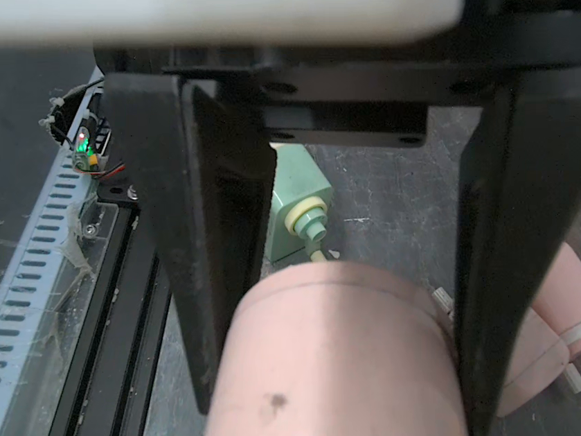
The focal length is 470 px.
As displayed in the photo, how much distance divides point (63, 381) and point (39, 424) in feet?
0.094

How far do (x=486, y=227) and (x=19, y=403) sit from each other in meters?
0.351

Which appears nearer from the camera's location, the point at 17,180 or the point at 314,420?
the point at 314,420

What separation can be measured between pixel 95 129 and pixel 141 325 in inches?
7.80

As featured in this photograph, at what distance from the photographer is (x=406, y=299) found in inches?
3.92

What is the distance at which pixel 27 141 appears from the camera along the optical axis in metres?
0.465

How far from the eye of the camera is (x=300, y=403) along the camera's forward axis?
0.262ft

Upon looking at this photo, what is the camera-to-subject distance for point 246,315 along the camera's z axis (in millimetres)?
103

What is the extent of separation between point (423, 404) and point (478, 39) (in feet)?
0.205

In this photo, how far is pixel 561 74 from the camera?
0.078m

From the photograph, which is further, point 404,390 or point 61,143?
point 61,143

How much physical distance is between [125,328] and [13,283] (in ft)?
0.321

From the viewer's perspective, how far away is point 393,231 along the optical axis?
17.48 inches

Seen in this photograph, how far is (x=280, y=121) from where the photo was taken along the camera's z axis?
0.138 m

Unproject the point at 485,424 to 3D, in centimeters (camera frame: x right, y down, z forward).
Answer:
(4.3, 4.2, 10.0)

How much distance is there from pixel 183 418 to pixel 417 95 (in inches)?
11.83

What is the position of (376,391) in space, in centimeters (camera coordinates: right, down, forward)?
(1.5, 2.9, 8.2)

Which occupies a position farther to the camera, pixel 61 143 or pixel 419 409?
pixel 61 143

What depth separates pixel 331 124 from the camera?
0.135 meters

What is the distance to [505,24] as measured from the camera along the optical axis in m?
0.081

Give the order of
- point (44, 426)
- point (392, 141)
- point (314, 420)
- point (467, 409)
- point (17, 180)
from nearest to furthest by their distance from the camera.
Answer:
1. point (314, 420)
2. point (467, 409)
3. point (392, 141)
4. point (44, 426)
5. point (17, 180)

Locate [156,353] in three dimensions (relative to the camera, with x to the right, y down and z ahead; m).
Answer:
(-0.102, 0.096, 0.362)

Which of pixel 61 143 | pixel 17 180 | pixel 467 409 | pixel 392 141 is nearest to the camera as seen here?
pixel 467 409
